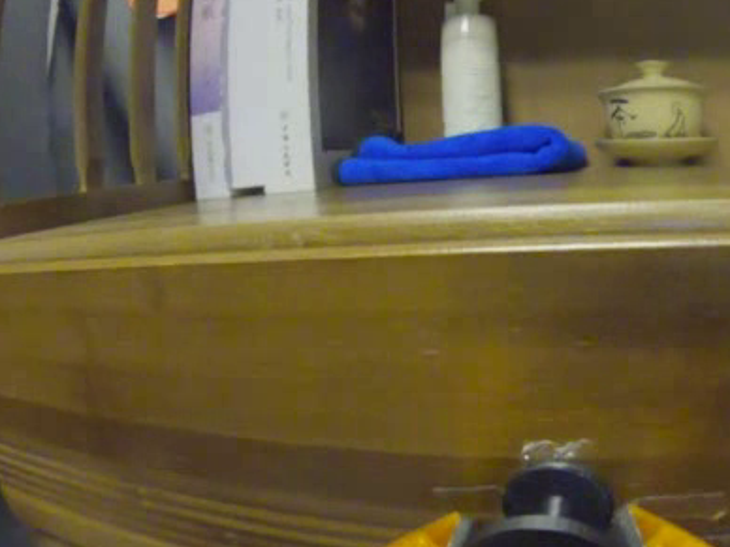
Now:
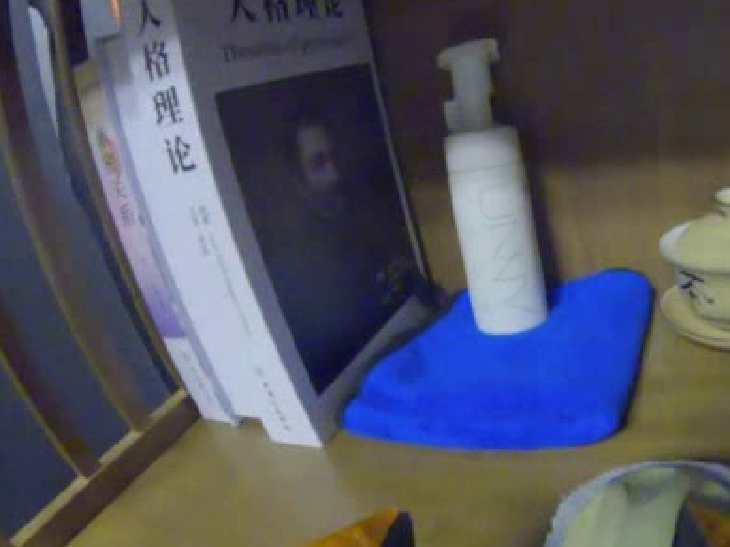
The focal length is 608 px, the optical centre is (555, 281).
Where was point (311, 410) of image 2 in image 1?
[315, 161]
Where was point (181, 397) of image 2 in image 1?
[184, 179]
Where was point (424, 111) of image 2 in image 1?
[426, 17]
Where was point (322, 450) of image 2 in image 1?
[314, 191]
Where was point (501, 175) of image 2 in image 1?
[482, 44]
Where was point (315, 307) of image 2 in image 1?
[334, 93]
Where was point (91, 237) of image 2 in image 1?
[169, 29]
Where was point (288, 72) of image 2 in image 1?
out of view
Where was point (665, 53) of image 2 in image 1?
out of view
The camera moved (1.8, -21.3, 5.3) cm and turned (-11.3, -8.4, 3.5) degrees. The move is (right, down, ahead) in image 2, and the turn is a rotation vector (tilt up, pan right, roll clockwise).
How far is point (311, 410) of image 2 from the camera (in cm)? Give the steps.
Match in image 1: (315, 161)
Lens distortion: too large to triangulate
Estimated depth: about 27.2 cm
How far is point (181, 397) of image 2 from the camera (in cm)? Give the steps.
Match in image 1: (184, 179)
Lens distortion: too large to triangulate
Estimated depth: about 29.9 cm
